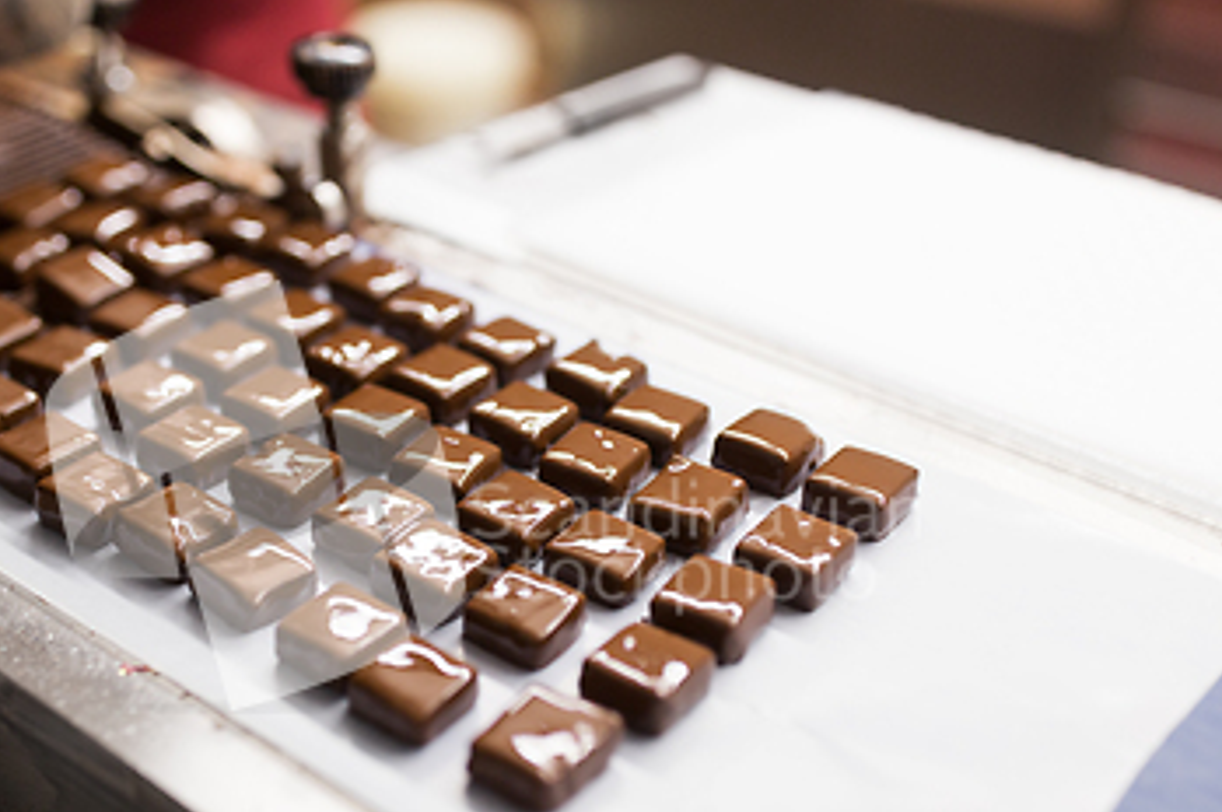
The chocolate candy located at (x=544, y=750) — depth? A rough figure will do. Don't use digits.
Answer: thirty-five centimetres
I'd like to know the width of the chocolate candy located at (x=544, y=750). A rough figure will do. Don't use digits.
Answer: three centimetres
